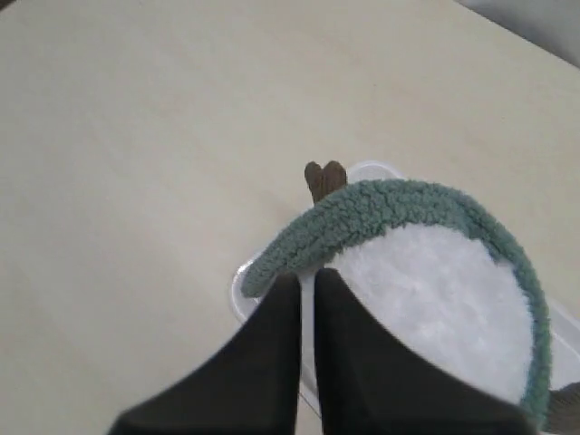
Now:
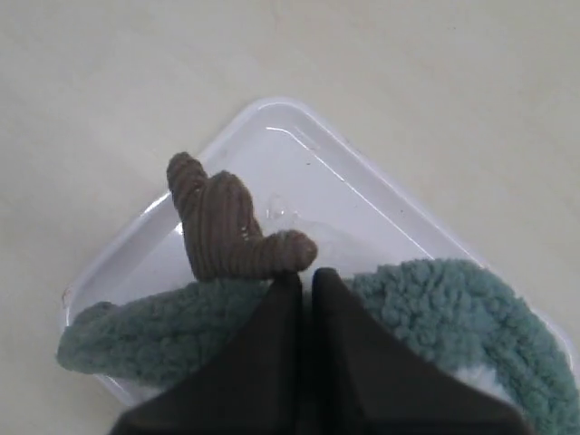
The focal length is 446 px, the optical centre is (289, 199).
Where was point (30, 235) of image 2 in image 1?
[221, 237]
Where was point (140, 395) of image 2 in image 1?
hidden
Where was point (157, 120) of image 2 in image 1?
[301, 173]
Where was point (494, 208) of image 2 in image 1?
[547, 243]
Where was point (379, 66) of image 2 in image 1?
[454, 141]
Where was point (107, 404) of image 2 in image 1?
hidden
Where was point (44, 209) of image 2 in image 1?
[231, 223]
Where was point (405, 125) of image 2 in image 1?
[474, 181]
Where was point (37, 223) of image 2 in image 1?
[226, 231]
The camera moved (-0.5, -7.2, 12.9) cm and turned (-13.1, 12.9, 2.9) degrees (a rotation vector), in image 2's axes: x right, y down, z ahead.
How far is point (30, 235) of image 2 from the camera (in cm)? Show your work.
In image 1: (221, 237)
Lens distortion: small
Corrected for the turn = (221, 237) rotated by (13.1, -12.9, -2.9) degrees = (111, 140)
Shift in y = 140 − 235 = -95 px
Pixels from centre = 140 − 199 = -59 px
Depth = (focal length × move down − pixels from centre × move ahead) / shift = (446 × (-7.2) − (-59) × 12.9) / (-95) = (-3211.2 − (-761.1)) / (-95) = -2450.1 / (-95) = 25.8 cm
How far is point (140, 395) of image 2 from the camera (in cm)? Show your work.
In image 1: hidden, so can't triangulate
Depth by eye ≈ 24.8 cm
